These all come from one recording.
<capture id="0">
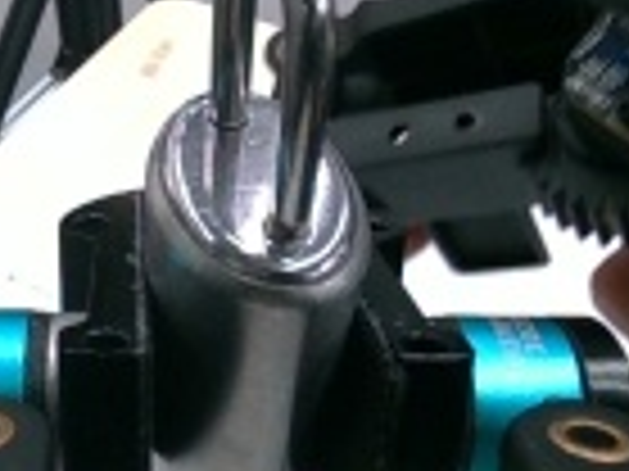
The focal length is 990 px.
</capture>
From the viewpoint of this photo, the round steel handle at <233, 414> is 89mm away.
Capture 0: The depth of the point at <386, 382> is 81mm.
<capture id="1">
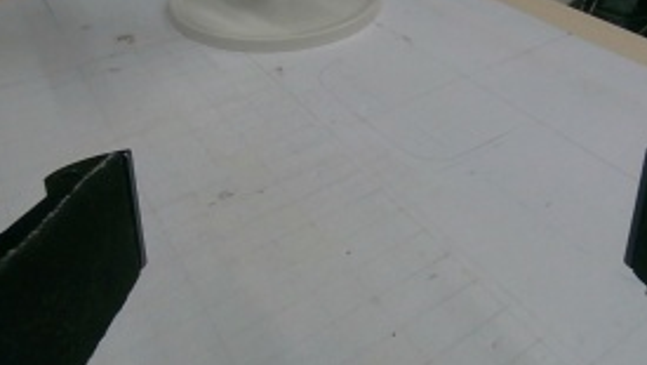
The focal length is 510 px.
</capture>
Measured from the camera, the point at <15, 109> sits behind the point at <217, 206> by 79mm.
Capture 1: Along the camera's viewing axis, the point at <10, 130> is 356mm out.
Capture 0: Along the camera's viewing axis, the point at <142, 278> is 87mm out.
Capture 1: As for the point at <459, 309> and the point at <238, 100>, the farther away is the point at <238, 100>.
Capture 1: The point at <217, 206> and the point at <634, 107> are 296mm apart.
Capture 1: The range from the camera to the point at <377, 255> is 267mm.
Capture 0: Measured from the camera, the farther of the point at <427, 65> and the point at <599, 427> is the point at <427, 65>.
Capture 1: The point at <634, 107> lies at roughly 357mm from the camera.
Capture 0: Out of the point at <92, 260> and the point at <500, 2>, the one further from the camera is the point at <500, 2>.
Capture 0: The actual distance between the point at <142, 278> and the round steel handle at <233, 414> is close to 15mm.
